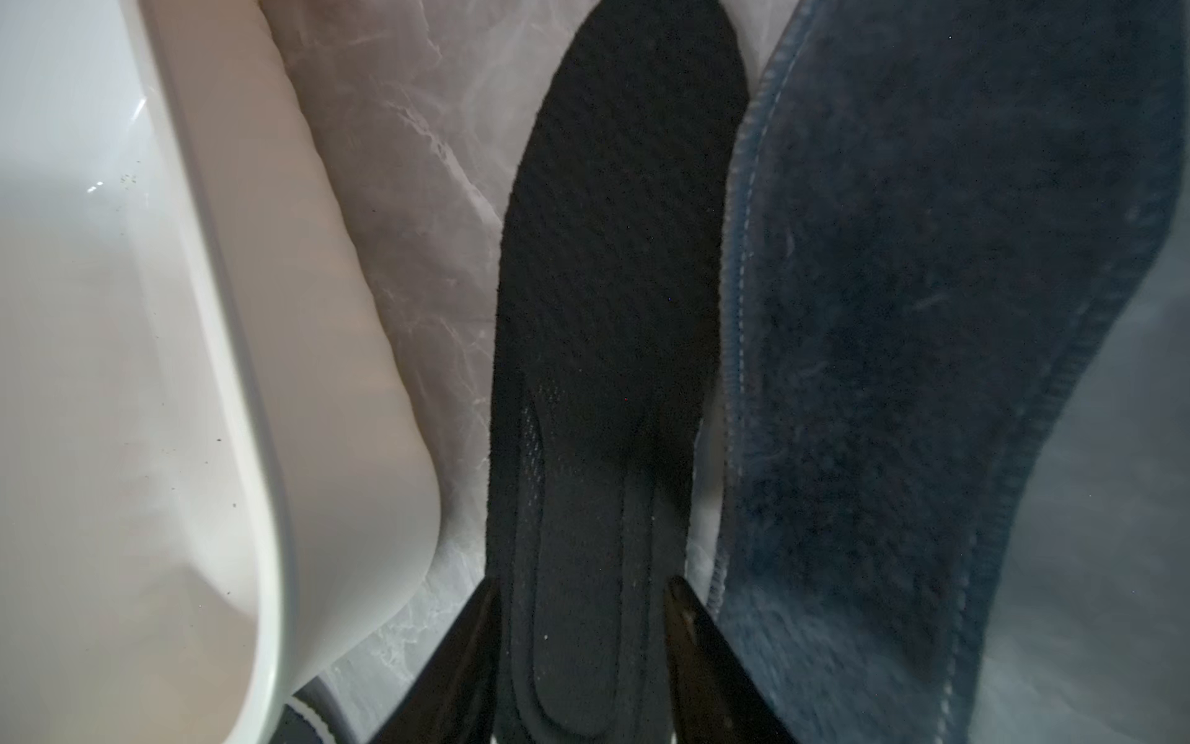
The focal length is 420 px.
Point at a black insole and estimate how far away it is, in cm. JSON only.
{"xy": [618, 258], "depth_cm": 12.9}
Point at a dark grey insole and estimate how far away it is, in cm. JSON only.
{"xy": [934, 323], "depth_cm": 9.6}
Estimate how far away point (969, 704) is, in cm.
9.7
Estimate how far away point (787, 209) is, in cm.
10.8
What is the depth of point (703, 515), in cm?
12.6
